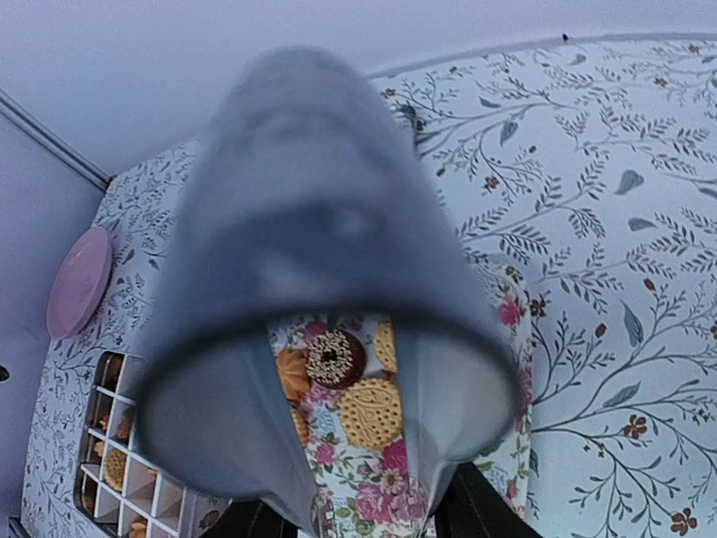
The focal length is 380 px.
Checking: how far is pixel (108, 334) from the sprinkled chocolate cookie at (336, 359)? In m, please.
0.370 m

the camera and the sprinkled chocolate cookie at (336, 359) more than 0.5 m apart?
Nope

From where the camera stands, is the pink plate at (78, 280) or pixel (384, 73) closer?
Pixel (384, 73)

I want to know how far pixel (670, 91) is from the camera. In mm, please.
256 mm

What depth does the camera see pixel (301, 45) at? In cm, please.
41.9 cm

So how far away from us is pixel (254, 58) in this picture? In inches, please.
17.3 in

